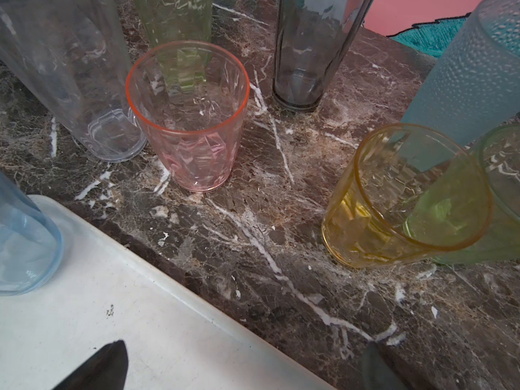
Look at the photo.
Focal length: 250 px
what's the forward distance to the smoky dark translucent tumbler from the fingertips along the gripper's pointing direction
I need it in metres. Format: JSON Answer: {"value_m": 0.188}
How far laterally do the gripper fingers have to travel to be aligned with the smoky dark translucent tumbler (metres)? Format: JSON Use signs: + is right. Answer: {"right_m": 0.067}
